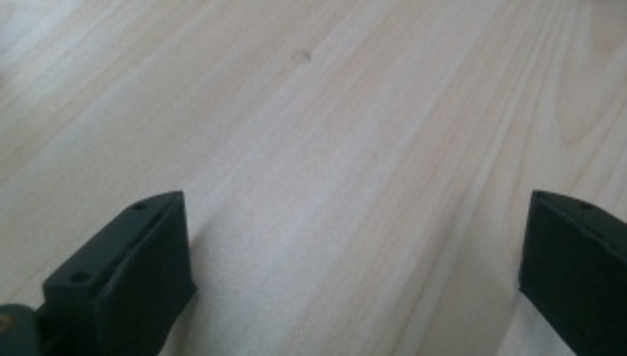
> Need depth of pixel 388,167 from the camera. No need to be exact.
~12 centimeters
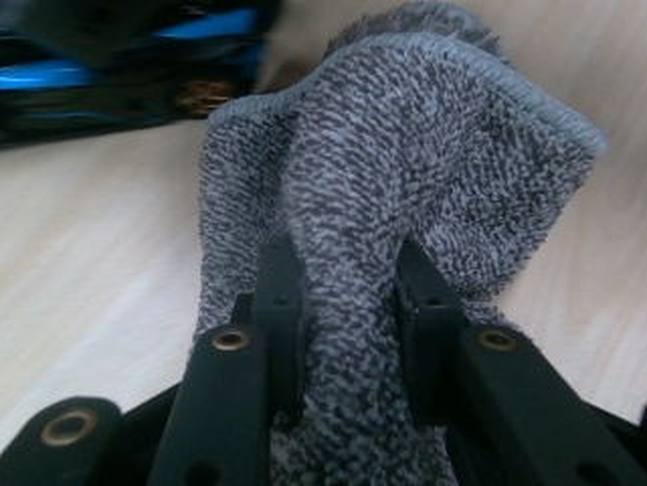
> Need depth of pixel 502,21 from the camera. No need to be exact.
~20 centimeters
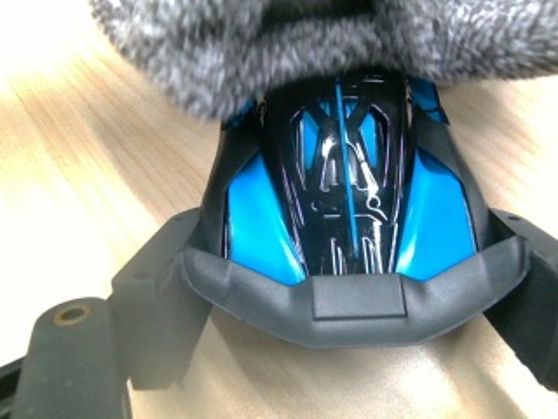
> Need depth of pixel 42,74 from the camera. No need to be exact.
~16 centimeters
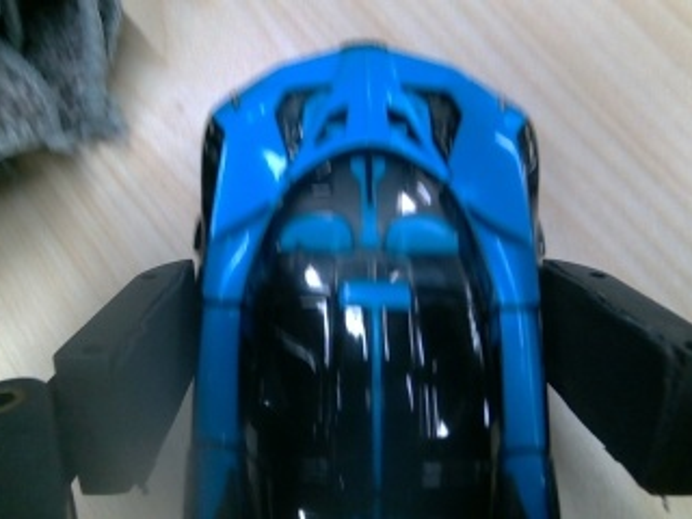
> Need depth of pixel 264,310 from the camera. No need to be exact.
~8 centimeters
